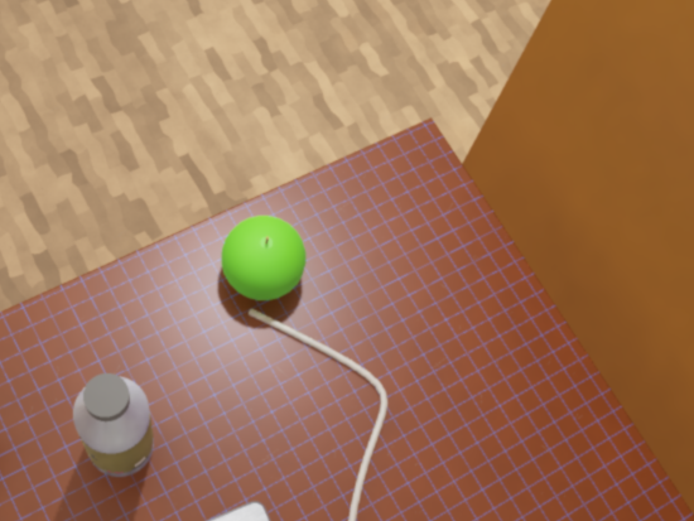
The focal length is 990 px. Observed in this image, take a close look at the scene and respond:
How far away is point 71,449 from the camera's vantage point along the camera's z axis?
795 mm

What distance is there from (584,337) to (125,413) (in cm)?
59.9

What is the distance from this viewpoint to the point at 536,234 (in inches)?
43.31

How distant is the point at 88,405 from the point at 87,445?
6.6cm

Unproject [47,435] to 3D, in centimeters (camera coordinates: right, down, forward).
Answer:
(-24.1, 14.1, 79.6)

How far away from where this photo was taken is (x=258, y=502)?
790 millimetres

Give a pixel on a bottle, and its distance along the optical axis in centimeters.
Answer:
(114, 424), 67.4 centimeters

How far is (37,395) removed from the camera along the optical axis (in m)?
0.807

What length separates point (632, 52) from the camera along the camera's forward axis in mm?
828

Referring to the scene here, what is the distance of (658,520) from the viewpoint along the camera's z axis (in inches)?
33.25

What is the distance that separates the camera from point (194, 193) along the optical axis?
6.231 feet

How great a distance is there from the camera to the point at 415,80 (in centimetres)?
207.2

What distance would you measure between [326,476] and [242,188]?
3.808 feet

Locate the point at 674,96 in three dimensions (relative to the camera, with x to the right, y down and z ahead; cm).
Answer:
(26.6, -13.3, 80.7)

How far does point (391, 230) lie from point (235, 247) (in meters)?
0.163

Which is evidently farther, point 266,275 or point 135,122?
point 135,122
